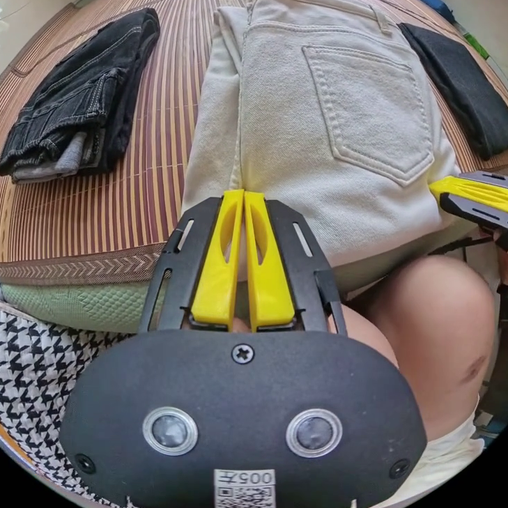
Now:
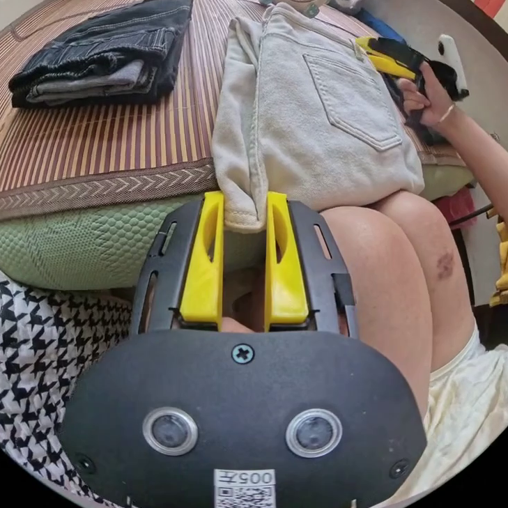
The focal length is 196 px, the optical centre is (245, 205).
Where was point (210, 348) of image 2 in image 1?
on the gripper
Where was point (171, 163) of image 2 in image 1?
[126, 247]
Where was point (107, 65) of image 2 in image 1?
[50, 154]
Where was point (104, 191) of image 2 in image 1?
[79, 274]
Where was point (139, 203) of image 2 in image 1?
[105, 285]
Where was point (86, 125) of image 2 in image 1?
[63, 199]
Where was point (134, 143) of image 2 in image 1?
[96, 224]
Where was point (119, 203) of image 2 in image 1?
[91, 284]
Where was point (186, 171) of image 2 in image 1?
[137, 257]
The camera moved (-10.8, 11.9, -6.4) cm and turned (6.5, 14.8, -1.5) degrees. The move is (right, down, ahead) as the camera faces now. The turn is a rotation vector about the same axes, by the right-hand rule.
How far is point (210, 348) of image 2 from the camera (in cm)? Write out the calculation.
Same point in image 1: it moves with the camera, so can't triangulate
Depth by eye ≈ 4.7 cm
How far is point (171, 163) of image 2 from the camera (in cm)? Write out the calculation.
Same point in image 1: (126, 247)
Lens distortion: too large to triangulate
Depth by eye ≈ 22.3 cm
